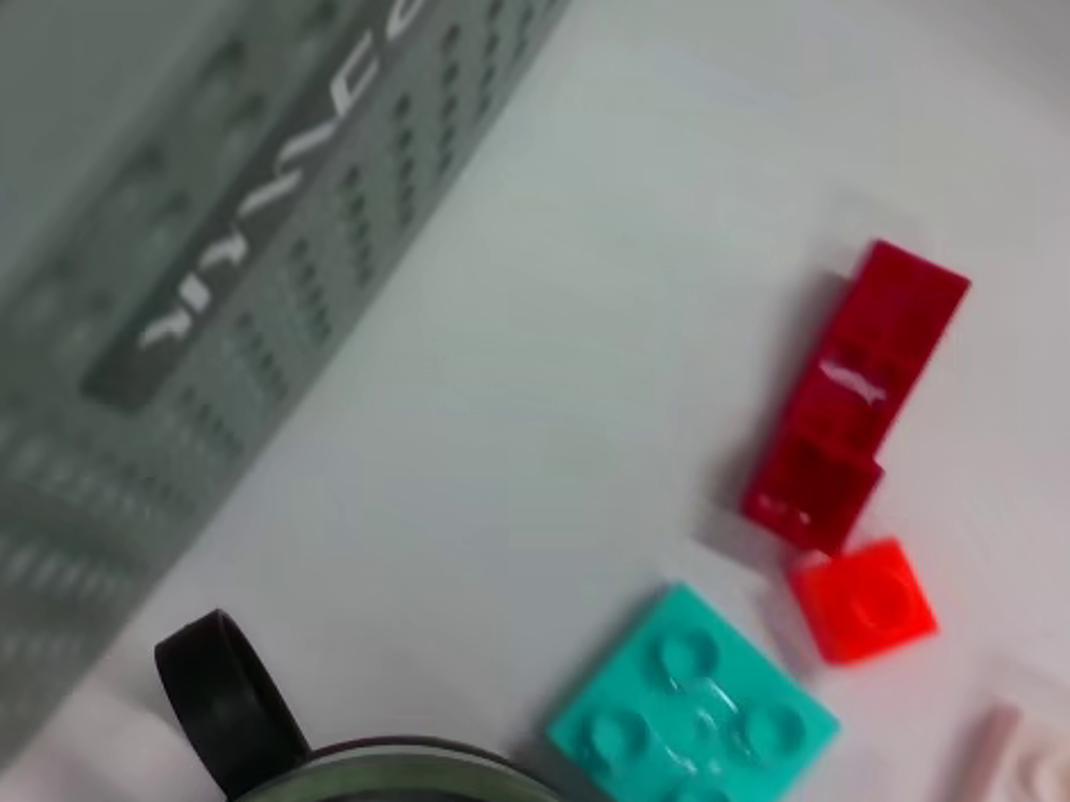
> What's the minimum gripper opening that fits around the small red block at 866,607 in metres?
My estimate is 0.018 m.
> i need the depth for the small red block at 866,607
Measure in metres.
Approximately 0.214 m.
